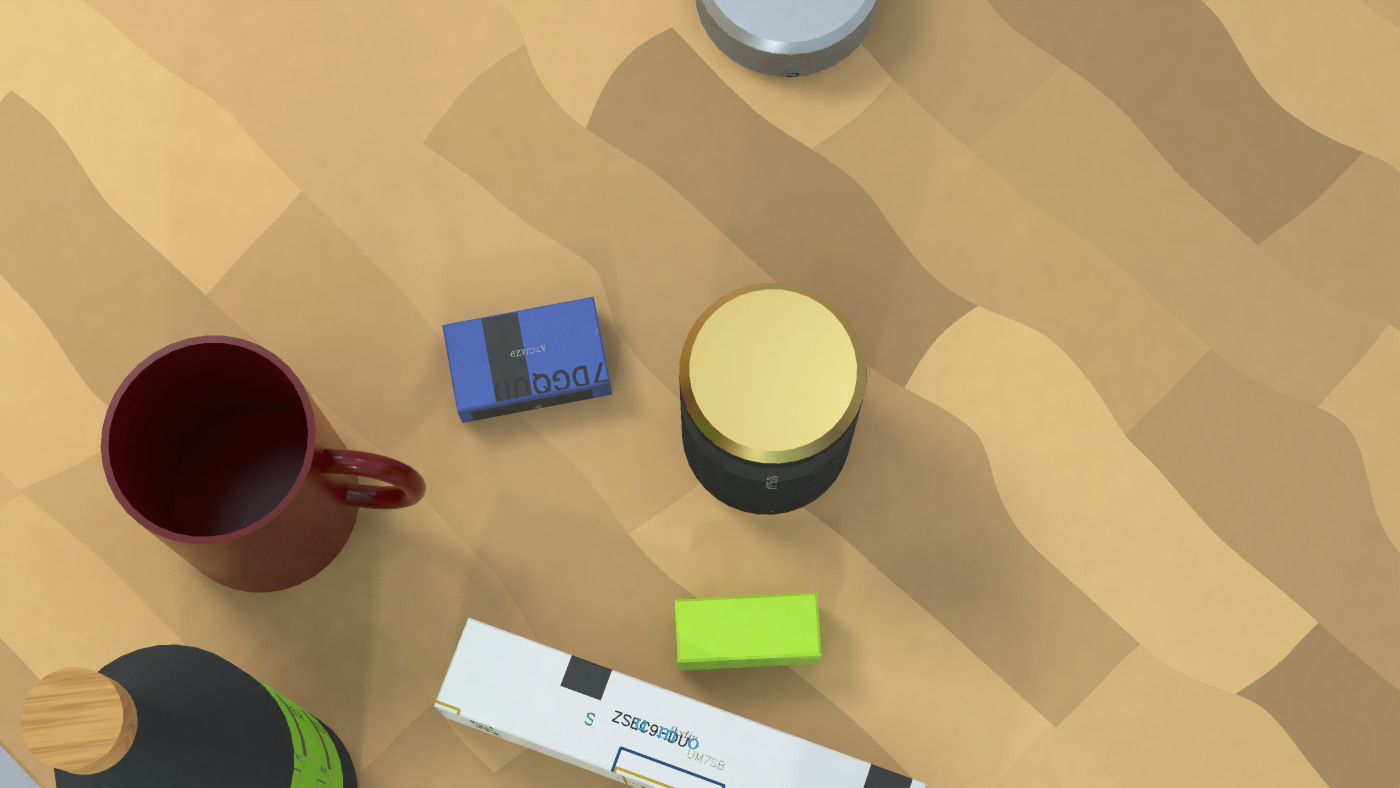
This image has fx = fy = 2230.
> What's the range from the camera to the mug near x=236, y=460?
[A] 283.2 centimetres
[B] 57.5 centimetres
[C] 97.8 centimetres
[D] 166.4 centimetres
[C]
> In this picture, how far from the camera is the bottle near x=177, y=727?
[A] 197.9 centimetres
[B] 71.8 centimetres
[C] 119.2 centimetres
[B]
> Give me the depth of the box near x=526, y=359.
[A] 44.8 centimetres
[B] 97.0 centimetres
[B]
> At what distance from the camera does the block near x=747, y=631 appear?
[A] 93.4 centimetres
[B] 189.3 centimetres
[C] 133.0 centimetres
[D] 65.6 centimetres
[A]
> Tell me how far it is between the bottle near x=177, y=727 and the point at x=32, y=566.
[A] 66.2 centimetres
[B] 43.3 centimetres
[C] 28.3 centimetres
[C]
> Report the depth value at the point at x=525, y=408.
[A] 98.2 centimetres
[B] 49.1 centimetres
[A]
